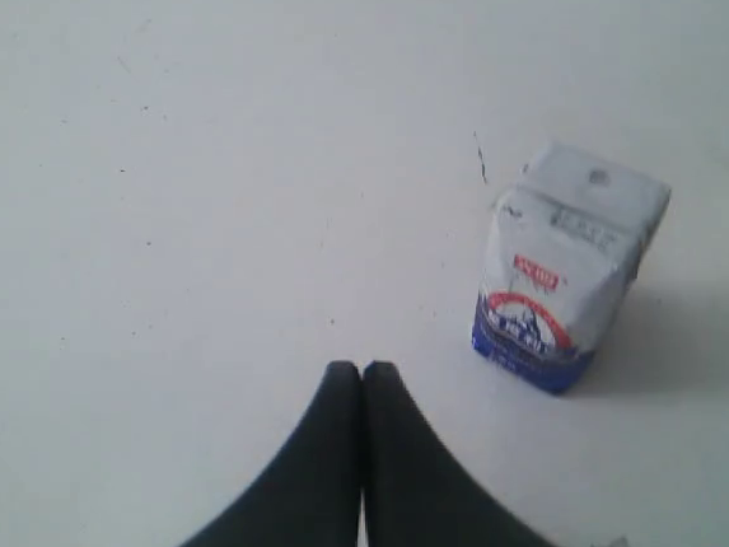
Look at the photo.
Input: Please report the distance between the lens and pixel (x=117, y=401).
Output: About 30 cm.
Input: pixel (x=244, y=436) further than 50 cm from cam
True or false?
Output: False.
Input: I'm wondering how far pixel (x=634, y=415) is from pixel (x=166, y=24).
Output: About 42 cm.
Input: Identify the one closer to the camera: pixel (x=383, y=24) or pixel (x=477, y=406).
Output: Pixel (x=477, y=406).
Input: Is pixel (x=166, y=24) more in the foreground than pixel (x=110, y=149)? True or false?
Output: False.
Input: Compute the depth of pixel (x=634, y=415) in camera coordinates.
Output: About 29 cm.
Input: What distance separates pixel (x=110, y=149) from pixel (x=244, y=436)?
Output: About 22 cm.
